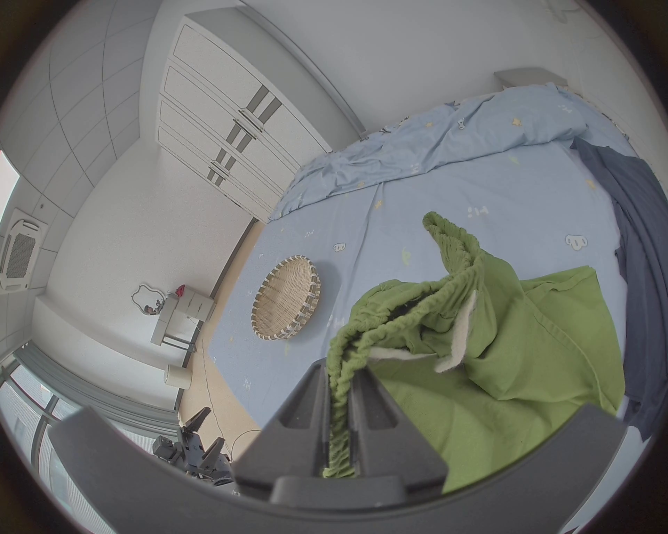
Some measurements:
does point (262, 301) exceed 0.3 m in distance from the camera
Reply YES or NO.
YES
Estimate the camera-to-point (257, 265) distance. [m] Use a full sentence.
Relative to the camera, point (257, 265) sits at a depth of 0.957 m.
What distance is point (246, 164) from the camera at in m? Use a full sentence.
Relative to the camera, point (246, 164) sits at a depth of 1.437 m.
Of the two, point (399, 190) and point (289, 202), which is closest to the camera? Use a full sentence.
Looking at point (399, 190) and point (289, 202), what sits nearer the lens is point (399, 190).
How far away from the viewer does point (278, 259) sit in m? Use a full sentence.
Seen from the camera, point (278, 259) lies at a depth of 0.823 m.
